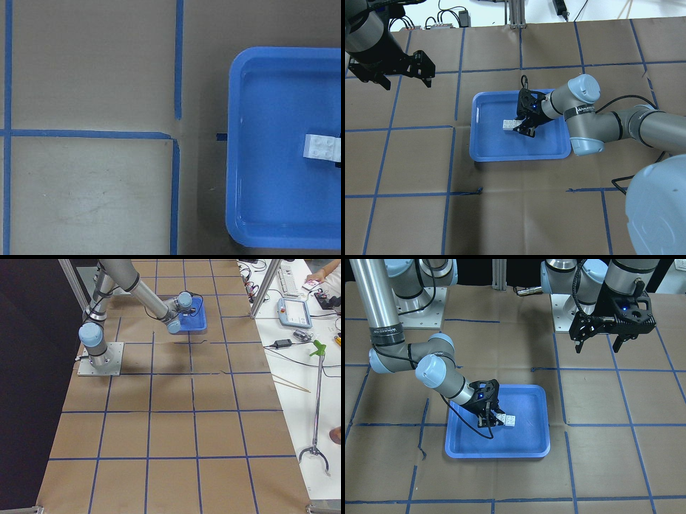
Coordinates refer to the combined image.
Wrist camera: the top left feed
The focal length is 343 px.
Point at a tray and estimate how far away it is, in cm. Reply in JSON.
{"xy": [282, 213], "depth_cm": 48.4}
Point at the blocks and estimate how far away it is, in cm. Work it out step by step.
Position in the image: (326, 146)
Edges: (330, 161), (333, 136)
Size in the image = sqrt((333 - 330)^2 + (161 - 136)^2) = 25 px
Actual size: about 3.4 cm
Depth = focal length * actual size / size in the image = 343 * 3.4 / 25 = 46.6 cm
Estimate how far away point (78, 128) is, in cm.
48.9
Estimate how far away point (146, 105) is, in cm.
48.6
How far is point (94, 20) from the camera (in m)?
0.48
